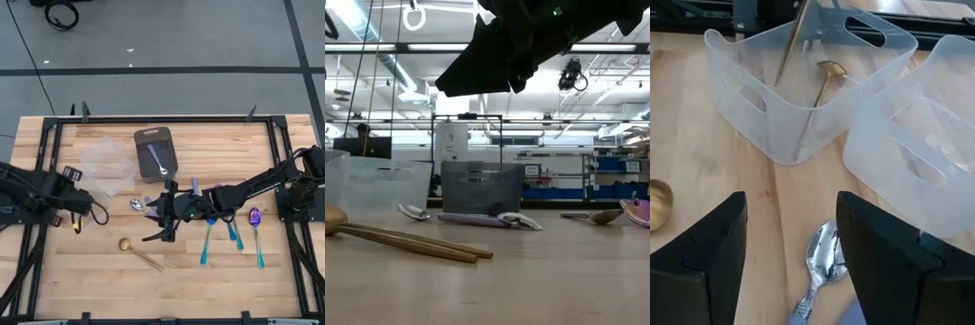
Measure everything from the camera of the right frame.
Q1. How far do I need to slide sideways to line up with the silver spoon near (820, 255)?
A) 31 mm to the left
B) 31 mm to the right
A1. B)

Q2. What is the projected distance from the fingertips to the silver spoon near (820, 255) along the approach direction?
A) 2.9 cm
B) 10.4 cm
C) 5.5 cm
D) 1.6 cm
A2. B)

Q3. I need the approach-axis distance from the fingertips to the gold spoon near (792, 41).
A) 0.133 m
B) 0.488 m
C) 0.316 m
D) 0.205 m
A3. C)

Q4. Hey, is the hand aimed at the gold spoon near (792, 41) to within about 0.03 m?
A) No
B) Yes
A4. A)

